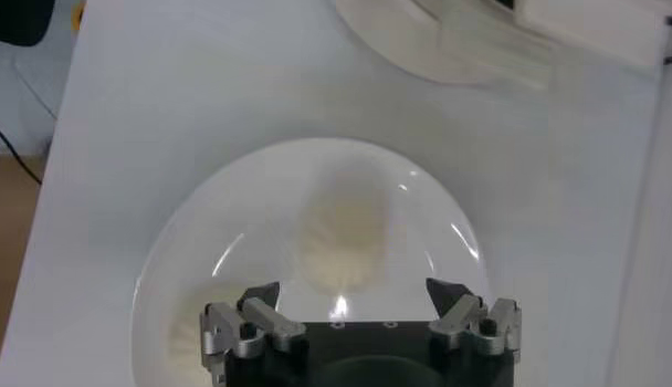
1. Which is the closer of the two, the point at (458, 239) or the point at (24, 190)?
point at (458, 239)
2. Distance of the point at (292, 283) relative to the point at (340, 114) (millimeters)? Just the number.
157
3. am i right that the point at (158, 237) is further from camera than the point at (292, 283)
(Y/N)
N
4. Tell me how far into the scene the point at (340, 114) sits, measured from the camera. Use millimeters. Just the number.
333
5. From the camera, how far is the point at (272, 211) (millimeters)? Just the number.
307
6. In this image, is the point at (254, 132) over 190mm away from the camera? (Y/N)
Y
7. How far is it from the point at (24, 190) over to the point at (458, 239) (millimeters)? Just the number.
1004
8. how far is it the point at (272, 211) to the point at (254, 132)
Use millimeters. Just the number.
70
